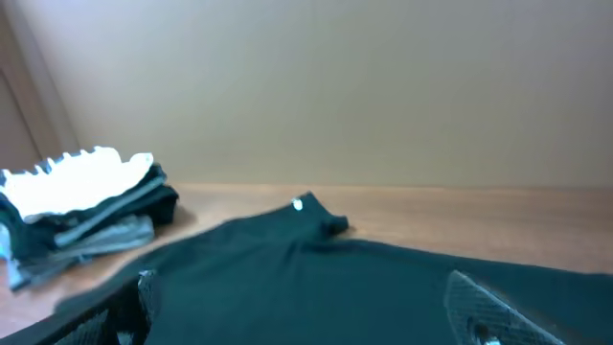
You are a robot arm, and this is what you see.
L/R of the T-shirt @ x=269, y=283 w.r.t. gripper - Left
approach-axis distance from the jaw tips to the T-shirt @ x=269, y=283 - 0.238 metres
